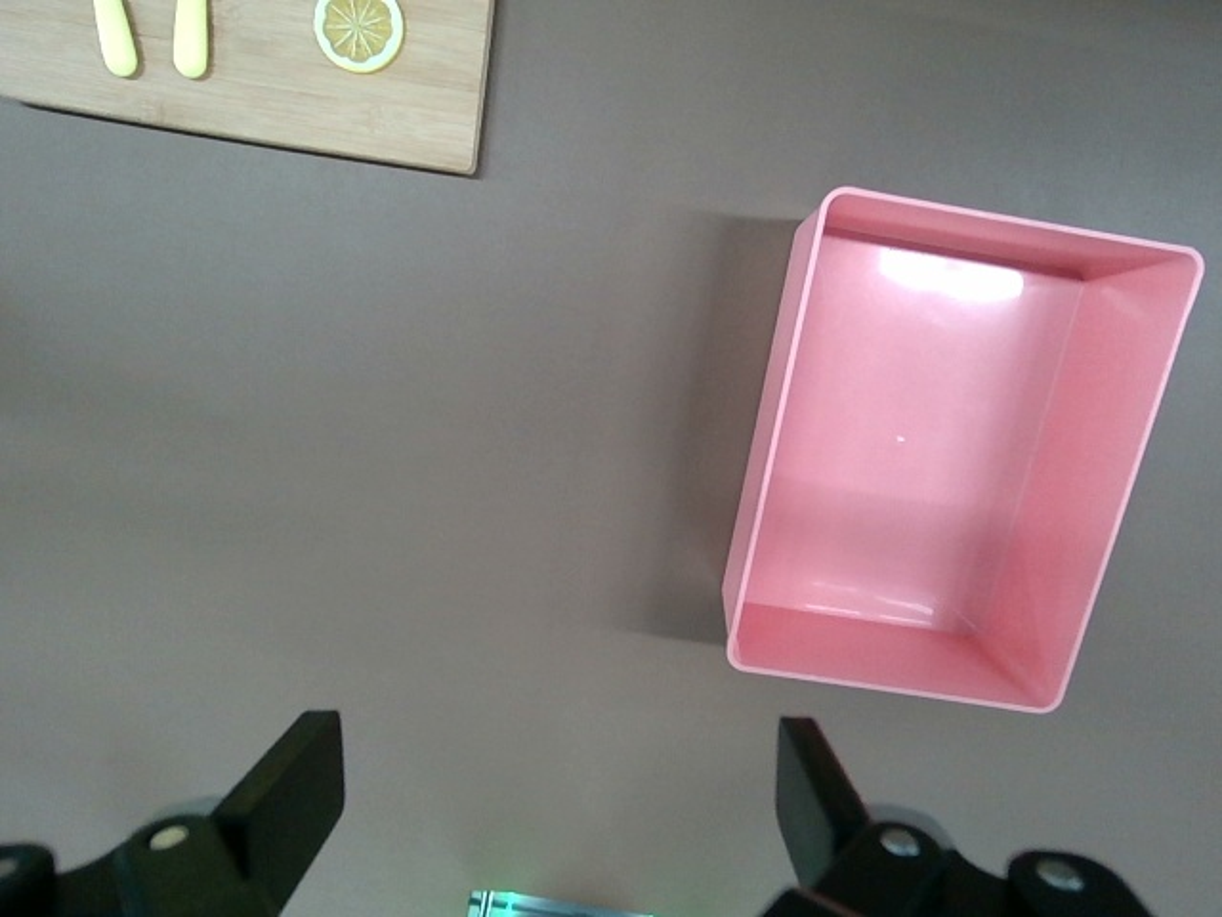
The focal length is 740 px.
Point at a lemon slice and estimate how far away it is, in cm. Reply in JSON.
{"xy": [358, 33], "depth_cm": 49.3}
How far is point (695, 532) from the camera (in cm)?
59.1
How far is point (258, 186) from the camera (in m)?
0.530
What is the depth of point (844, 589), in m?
0.601
